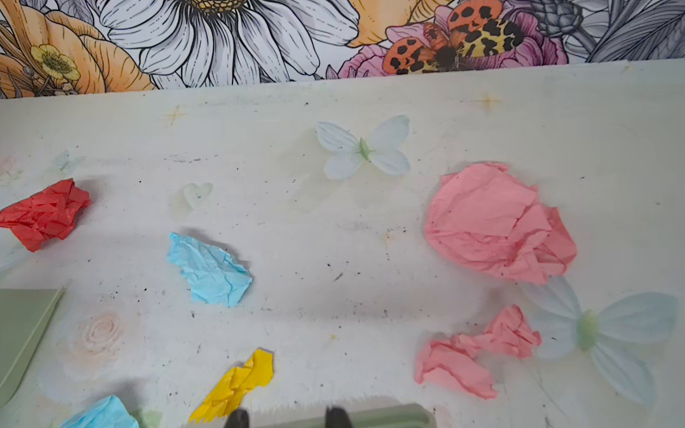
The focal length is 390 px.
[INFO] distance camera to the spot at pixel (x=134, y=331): 32.8 centimetres
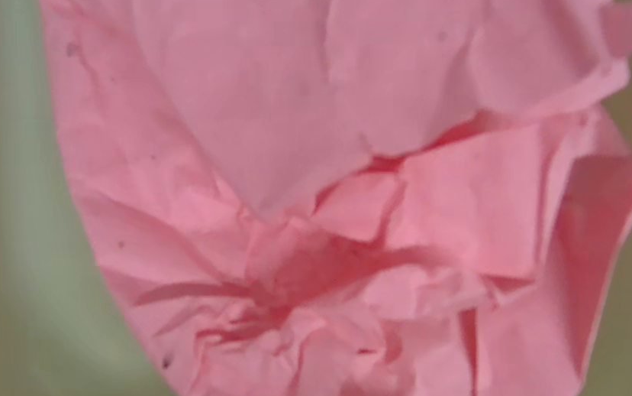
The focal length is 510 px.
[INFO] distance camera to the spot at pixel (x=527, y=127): 7.0 centimetres
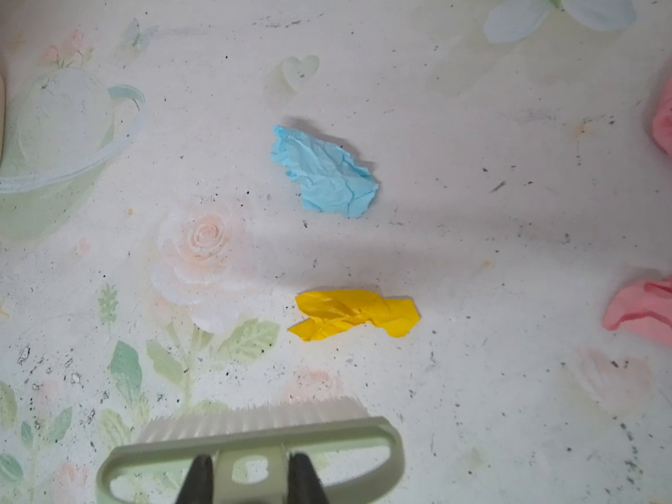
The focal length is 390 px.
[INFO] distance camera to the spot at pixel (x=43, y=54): 40.1 centimetres
